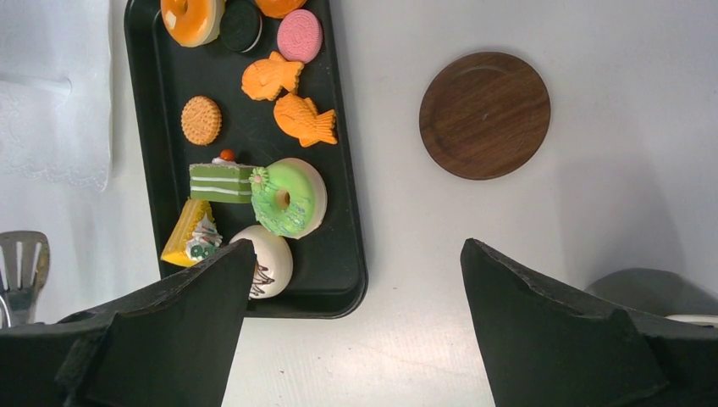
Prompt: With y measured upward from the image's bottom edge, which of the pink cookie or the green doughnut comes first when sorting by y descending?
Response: The pink cookie.

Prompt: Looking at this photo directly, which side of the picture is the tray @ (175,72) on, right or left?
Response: Left.

